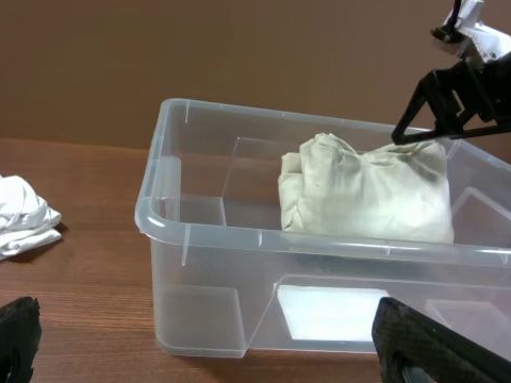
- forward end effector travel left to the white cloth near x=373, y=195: 26.6 cm
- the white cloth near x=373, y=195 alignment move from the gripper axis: Right: 17.8 cm / down: 9.6 cm
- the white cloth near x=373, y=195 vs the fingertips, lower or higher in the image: Higher
